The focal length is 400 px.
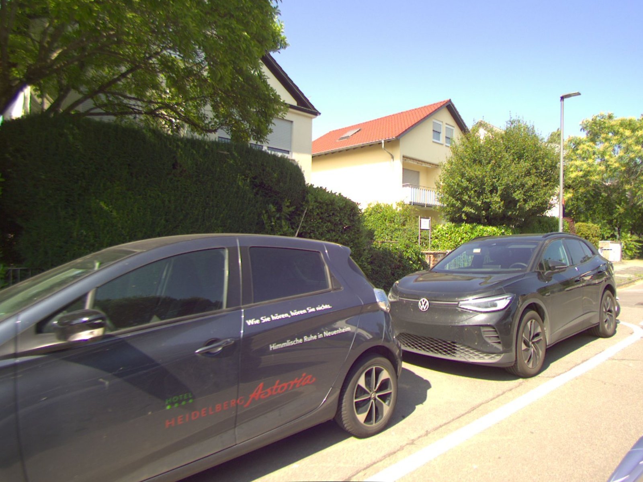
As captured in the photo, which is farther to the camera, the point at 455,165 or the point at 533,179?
the point at 455,165

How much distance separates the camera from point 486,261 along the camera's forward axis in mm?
5328

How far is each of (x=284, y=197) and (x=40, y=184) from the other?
397cm

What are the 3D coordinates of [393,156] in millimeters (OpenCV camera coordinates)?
(4034, -4542, 22111)

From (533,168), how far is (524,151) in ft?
3.68

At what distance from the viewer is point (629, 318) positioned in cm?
739

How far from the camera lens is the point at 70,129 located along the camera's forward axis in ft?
19.6

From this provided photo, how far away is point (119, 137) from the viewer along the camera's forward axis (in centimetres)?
636

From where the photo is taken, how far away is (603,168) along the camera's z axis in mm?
25677

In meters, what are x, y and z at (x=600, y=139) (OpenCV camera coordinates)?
(21.66, -7.56, 30.13)

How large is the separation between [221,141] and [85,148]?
2.27 metres

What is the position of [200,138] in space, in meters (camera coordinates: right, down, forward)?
(-2.24, -1.84, 7.48)

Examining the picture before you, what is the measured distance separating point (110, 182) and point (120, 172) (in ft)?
0.72

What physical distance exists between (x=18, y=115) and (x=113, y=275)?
524 centimetres

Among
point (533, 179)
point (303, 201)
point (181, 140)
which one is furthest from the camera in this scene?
point (533, 179)

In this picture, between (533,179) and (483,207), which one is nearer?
(533,179)

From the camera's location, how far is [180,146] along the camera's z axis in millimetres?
6892

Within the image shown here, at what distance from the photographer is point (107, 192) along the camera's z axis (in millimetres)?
6236

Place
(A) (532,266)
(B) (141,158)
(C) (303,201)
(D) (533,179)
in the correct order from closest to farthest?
(A) (532,266)
(B) (141,158)
(C) (303,201)
(D) (533,179)

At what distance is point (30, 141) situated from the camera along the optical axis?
569 centimetres

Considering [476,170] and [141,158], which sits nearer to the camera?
[141,158]

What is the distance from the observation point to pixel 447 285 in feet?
15.1

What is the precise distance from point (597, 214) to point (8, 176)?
36001 mm
